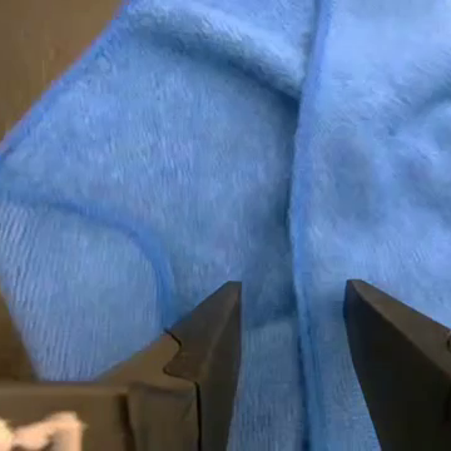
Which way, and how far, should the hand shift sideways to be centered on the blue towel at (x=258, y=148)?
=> left: 0.9 cm
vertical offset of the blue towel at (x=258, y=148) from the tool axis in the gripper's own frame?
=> up: 3.5 cm
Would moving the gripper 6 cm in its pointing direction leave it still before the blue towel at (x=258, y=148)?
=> no
